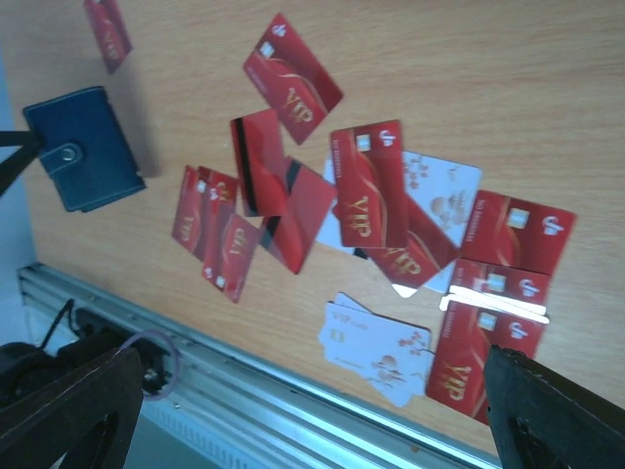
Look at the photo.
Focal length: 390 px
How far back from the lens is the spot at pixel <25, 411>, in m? Approximately 0.063 m.
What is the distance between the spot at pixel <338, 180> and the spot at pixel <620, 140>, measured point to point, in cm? Approximately 16.4 cm.
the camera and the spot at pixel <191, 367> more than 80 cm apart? Nope.
